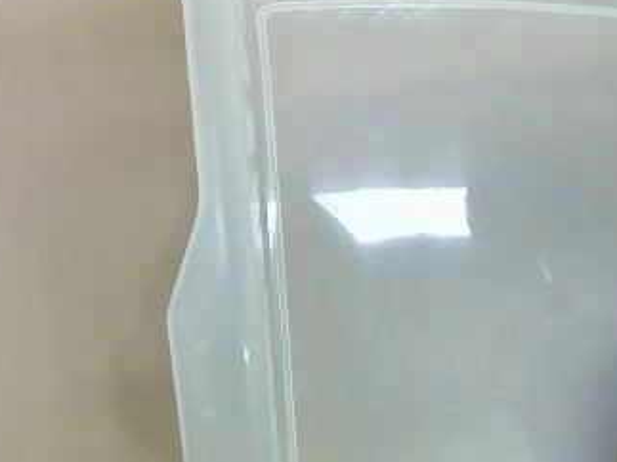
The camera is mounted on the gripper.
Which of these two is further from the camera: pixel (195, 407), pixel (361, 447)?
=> Pixel (361, 447)
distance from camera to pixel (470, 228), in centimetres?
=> About 19.2 cm
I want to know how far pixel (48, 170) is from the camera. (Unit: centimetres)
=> About 18.6 cm
